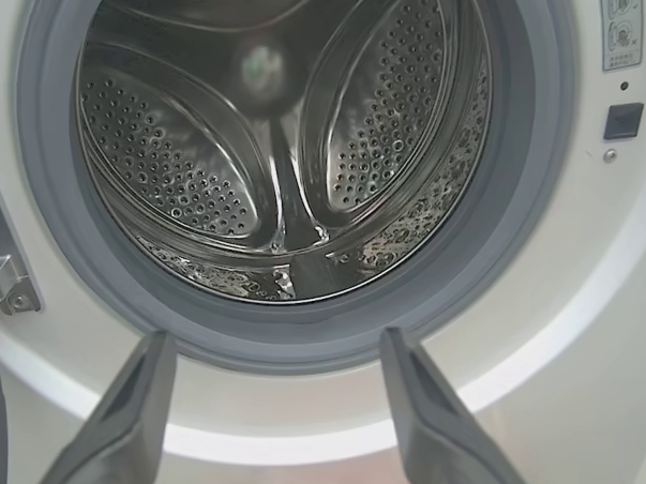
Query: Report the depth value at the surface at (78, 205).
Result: Close to 29.5 cm.
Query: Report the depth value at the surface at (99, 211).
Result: Close to 31.4 cm.
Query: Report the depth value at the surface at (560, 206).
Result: Close to 35.5 cm.
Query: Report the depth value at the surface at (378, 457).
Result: Close to 41.1 cm.
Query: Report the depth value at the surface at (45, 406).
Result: Close to 33.3 cm.
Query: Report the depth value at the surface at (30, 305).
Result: Close to 31.2 cm.
